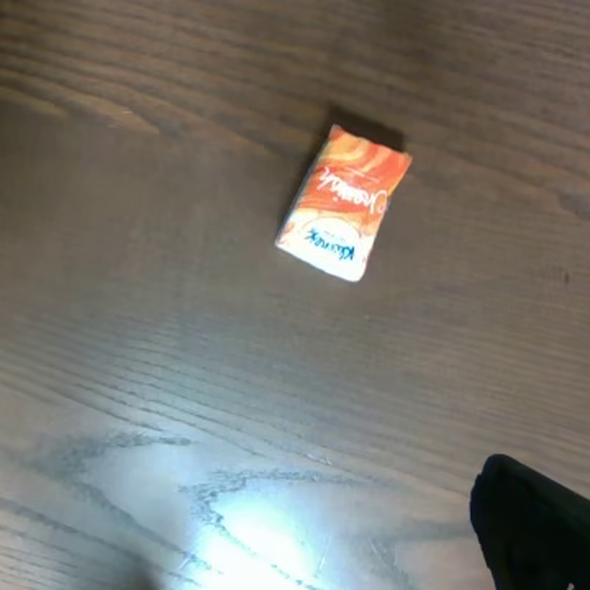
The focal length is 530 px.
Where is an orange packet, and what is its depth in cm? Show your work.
Position in the image: (359, 169)
Opposite edges: (316, 265), (368, 142)
Size in pixels = √((368 - 316)² + (265 - 142)²) = 134 px
Actual size ≈ 7.2 cm
Distance = focal length · actual size / size in pixels = 530 · 7.2 / 134 = 28.5 cm
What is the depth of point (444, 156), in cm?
31.2
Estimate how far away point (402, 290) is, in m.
0.317
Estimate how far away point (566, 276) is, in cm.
30.7
